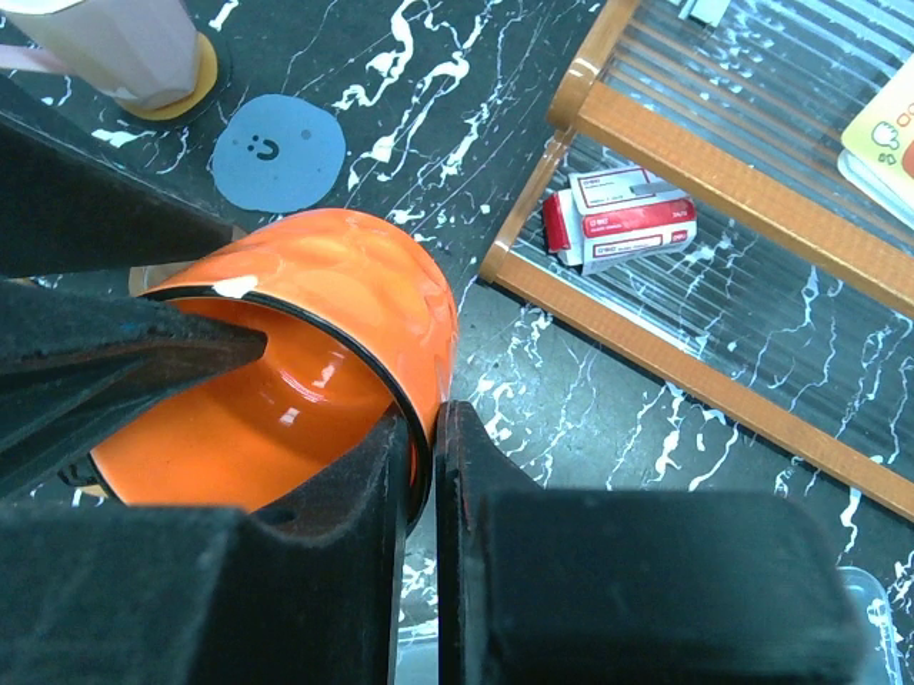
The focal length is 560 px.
Operator: Turned upside down by a half turn, would the image show the red-and-white box located at (x=621, y=213) in its right half?
Robot: no
Operator: A graduated filter darkens the photo progressively toward its bottom edge. Which of the orange-red cup located at (x=343, y=271) or the cream cup located at (x=129, y=50) gets darkened more?
Robot: the orange-red cup
